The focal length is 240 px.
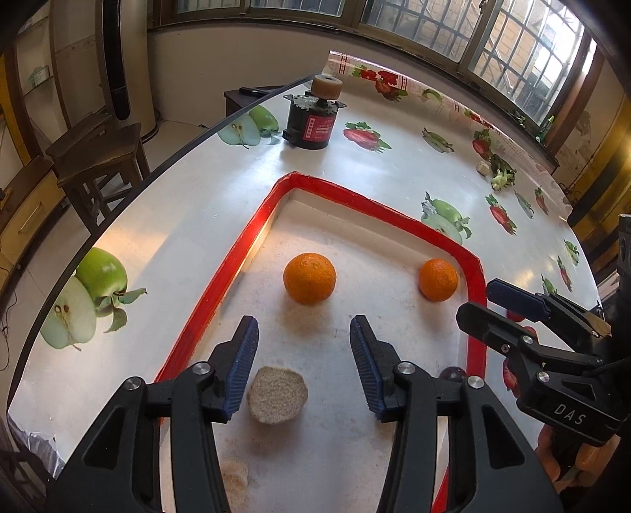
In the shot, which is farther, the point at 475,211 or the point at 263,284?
the point at 475,211

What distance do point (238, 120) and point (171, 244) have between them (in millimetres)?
173

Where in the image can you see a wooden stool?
[99,158]

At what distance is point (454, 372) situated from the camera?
0.139 m

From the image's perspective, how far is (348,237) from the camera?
0.690ft

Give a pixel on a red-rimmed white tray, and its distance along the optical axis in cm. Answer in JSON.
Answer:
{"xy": [379, 205], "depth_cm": 19.9}

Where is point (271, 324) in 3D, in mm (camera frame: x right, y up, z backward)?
(-21, -44, -159)

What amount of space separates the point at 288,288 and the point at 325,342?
4.5 centimetres

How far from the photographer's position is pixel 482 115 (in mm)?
827

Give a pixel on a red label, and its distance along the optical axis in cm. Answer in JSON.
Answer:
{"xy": [314, 122], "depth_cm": 24.8}

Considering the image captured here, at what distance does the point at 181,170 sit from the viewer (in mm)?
196

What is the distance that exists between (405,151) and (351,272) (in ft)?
0.842

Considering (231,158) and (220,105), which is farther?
(220,105)

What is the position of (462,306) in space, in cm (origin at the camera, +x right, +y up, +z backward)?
(9.2, -2.8, -11.8)

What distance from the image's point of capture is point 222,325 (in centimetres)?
15.2

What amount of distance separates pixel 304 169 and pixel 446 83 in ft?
3.865

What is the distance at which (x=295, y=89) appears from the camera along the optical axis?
34.6 cm

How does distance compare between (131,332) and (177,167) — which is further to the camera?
(177,167)

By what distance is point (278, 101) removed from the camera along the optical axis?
0.968ft

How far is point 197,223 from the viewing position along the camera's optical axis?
191 mm
